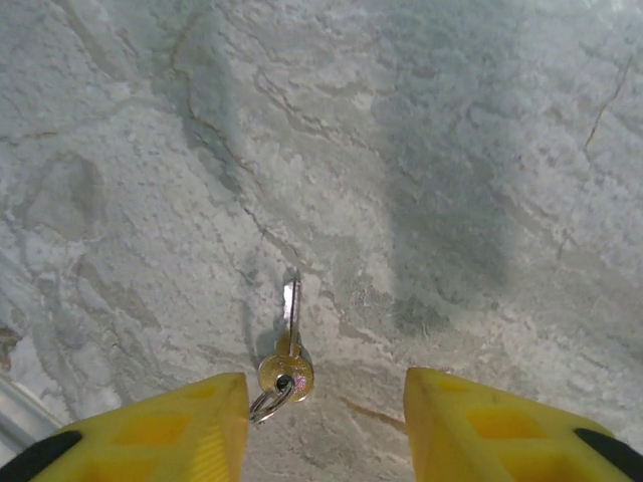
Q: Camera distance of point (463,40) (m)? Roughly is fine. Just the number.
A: 0.10
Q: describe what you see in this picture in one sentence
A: a key on a ring lies on a grey, marbled stone-look surface, with two yellow gripper fingers reaching in from the bottom of the view.
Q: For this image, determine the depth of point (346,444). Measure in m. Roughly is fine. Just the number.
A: 0.11
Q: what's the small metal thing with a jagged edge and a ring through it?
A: it's a key on a metal key ring.
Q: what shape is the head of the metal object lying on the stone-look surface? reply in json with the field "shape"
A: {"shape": "round"}
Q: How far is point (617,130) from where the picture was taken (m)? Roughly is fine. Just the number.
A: 0.09
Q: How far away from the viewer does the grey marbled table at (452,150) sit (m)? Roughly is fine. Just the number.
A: 0.10
